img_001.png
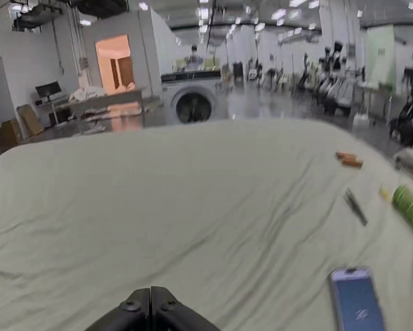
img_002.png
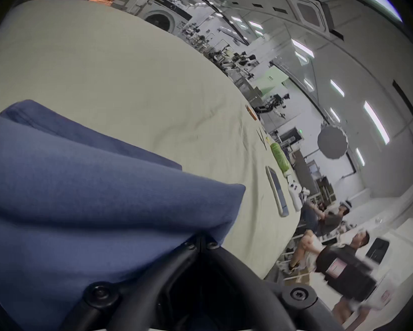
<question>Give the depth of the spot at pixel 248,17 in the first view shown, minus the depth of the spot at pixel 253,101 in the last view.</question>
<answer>8.6 feet</answer>
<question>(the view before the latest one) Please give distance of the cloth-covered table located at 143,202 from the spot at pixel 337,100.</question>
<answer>around 16.4 feet</answer>
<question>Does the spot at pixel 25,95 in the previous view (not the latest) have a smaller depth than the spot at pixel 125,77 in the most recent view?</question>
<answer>nope</answer>
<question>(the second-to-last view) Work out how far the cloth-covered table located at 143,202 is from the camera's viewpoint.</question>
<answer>around 1.5 feet</answer>
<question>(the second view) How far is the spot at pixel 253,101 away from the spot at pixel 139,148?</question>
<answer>around 18.4 feet</answer>
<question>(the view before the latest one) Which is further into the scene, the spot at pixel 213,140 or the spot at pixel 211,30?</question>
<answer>the spot at pixel 211,30</answer>
